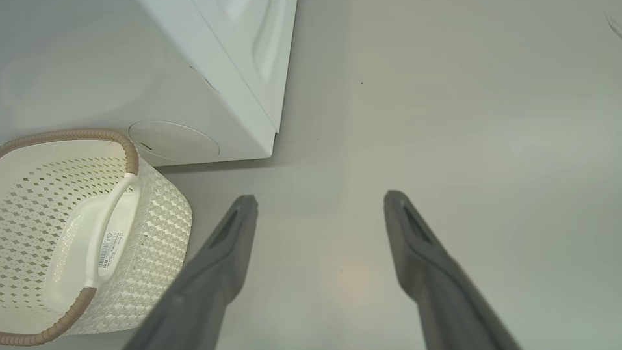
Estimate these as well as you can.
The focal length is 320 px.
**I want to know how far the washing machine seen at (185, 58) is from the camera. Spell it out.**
twenty-seven centimetres

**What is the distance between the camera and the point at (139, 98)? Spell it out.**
thirty-three centimetres

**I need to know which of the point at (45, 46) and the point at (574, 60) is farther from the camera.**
the point at (574, 60)

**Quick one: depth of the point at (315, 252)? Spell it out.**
thirty-nine centimetres

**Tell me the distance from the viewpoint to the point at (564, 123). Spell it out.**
thirty-seven centimetres

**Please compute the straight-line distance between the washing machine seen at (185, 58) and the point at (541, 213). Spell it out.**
forty centimetres

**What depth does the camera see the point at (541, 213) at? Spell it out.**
thirty-four centimetres

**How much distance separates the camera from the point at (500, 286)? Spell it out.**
thirty-two centimetres

